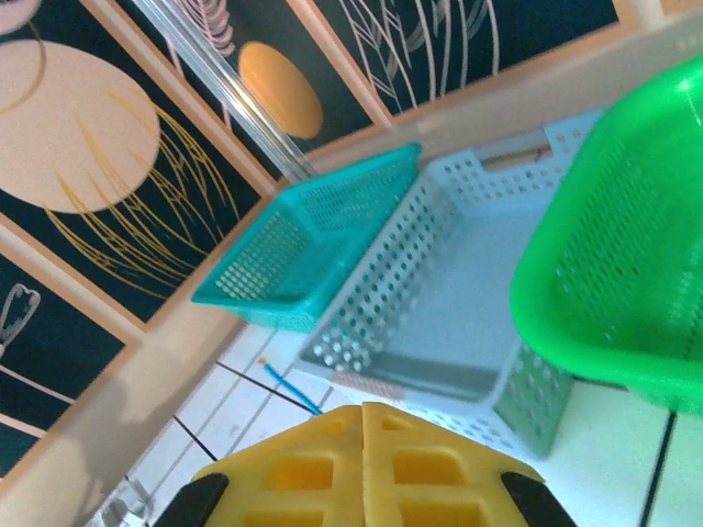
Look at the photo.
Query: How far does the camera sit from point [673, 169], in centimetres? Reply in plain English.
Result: About 32.3 centimeters.
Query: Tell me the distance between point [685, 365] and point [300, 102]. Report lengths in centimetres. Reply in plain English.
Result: I get 67.7 centimeters.
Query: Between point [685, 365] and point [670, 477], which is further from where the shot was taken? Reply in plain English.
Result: Point [670, 477] is the more distant one.
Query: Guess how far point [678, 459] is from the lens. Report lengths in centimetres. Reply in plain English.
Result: Maybe 23.3 centimeters.
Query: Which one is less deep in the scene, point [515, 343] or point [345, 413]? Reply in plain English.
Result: Looks like point [345, 413].
